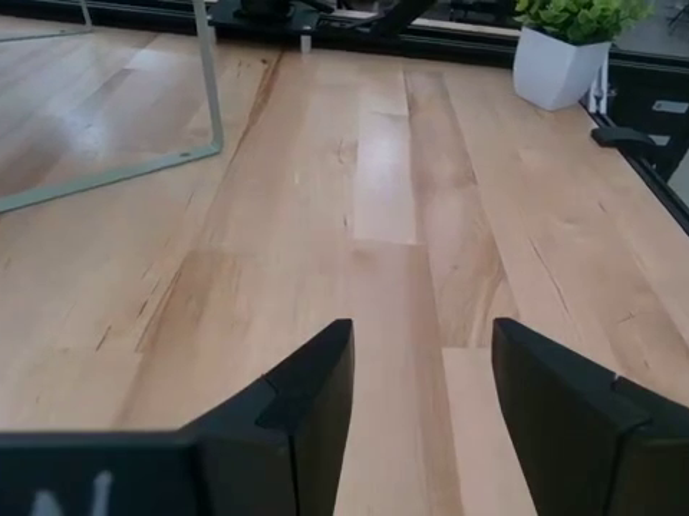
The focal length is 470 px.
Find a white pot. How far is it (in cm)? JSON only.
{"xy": [557, 66], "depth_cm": 44.5}
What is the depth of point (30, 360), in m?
0.198
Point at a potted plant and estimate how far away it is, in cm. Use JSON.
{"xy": [570, 30], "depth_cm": 42.3}
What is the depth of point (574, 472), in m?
0.069
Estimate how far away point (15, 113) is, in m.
0.354
